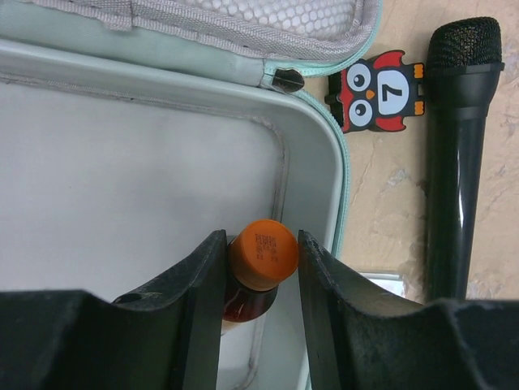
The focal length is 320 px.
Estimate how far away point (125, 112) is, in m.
0.188
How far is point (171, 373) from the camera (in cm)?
6.6
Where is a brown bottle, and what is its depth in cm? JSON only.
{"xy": [263, 256], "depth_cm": 12.9}
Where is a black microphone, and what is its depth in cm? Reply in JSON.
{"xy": [464, 65], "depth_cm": 20.4}
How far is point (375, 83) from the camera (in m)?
0.215
